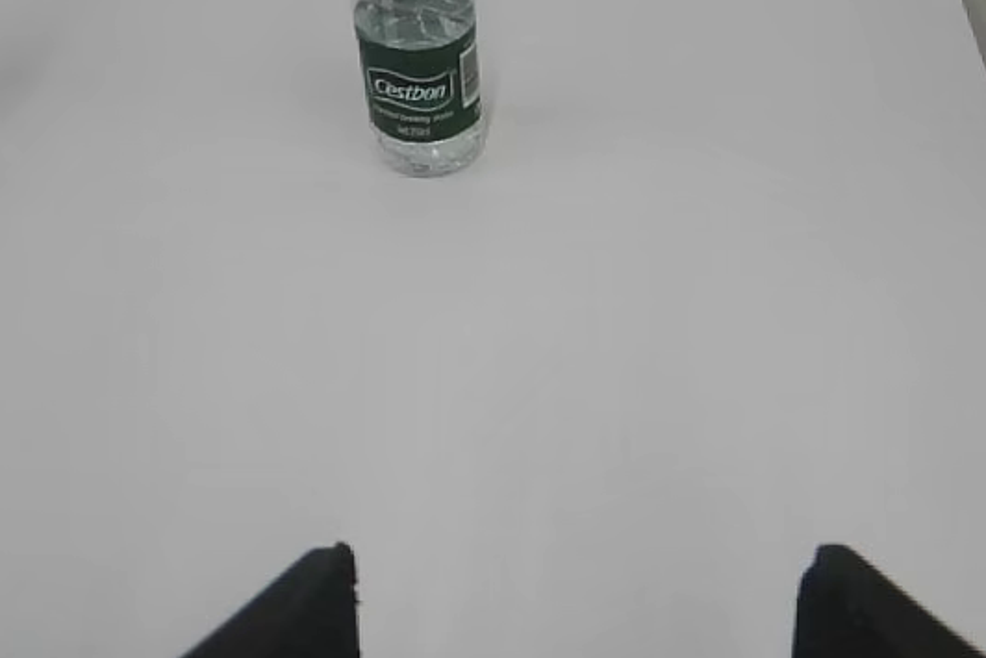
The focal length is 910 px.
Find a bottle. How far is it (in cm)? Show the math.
Position in the image: (417, 75)
Endpoints: (363, 79), (479, 70)
Apparent size = sqrt((479 - 363)^2 + (79 - 70)^2) = 116 px
Physical size ≈ 5.5 cm
Distance = focal length * physical size / apparent size = 910 * 5.5 / 116 = 43.1 cm
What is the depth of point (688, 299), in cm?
43.2
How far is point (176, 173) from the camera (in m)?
0.470
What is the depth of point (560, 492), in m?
0.365
